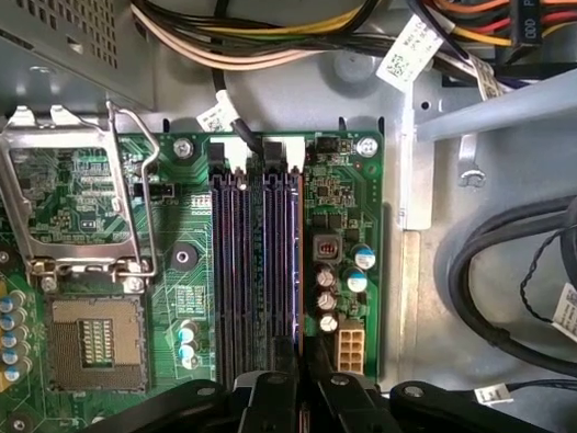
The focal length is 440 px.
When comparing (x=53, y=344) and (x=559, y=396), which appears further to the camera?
(x=559, y=396)

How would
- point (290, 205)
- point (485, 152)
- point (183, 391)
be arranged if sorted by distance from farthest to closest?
point (485, 152)
point (290, 205)
point (183, 391)

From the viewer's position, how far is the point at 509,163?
0.616ft

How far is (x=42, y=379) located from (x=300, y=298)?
117 millimetres

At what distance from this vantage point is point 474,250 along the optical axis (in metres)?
0.18

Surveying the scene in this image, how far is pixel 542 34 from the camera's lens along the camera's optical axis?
15.1cm

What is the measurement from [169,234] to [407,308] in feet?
0.35

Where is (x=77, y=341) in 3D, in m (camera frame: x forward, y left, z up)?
(0.174, 0.088, -0.052)

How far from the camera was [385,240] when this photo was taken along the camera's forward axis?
0.606 ft

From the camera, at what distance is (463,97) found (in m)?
0.17

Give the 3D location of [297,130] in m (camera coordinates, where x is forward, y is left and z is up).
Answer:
(0.173, -0.004, 0.034)

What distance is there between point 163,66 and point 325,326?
122mm

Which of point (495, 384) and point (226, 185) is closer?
point (226, 185)

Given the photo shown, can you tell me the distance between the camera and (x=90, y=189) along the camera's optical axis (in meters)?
0.17

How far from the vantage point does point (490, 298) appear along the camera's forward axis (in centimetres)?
19.5

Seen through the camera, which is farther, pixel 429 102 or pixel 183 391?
pixel 429 102

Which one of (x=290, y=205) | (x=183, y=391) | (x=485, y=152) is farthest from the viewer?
(x=485, y=152)

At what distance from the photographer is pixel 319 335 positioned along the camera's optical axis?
171 millimetres

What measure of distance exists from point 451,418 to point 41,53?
0.398 feet

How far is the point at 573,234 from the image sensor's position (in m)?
0.16

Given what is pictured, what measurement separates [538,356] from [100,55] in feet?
0.65

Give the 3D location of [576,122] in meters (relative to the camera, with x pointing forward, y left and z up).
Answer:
(0.186, -0.120, 0.039)
